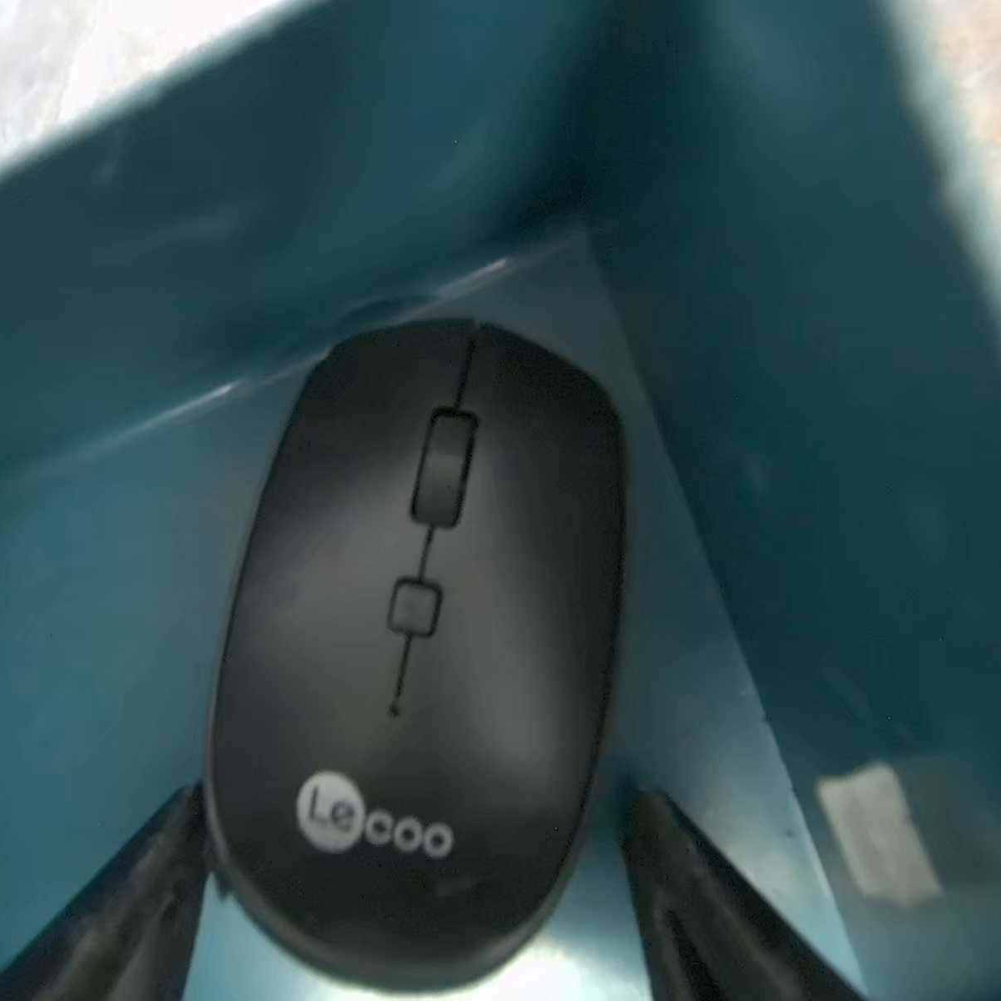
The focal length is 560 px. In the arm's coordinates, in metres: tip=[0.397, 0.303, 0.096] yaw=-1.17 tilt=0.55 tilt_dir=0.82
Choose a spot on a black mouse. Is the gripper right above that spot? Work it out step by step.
Black mouse: at (412, 703)
Going straight down, the gripper lands at: (433, 821)
Error right in the picture ~ 0.000 m
Error up in the picture ~ 0.024 m
Picture right, in the arm's axes = (cos(yaw), sin(yaw)) = (cos(-1.17), sin(-1.17)) = (0.390, -0.921)
Picture up, in the arm's axes = (-sin(yaw), cos(yaw)) = (0.921, 0.390)
Move = error right * picture right + error up * picture up = 0.000 * (0.390, -0.921) + 0.024 * (0.921, 0.390) = (0.022, 0.009) m
Target = tip + move = (0.397, 0.303) + (0.022, 0.009) = (0.419, 0.312) m
Distance to move = sqrt(0.022**2 + 0.009**2) = 0.024 m
Lined up (within 0.02 m)? 0.024 >= 0.02, so no
